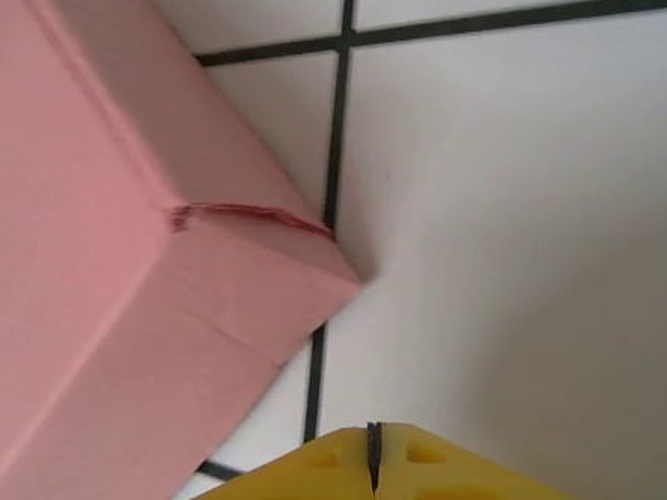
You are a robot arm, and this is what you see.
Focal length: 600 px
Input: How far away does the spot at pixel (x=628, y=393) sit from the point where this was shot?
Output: 0.095m.
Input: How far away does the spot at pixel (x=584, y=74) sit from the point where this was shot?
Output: 0.102m.
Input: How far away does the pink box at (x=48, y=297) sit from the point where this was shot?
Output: 0.110m.
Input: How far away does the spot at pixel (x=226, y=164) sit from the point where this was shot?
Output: 0.114m.
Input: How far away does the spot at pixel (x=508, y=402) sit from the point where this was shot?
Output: 0.106m.
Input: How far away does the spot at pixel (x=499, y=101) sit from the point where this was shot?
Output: 0.110m.
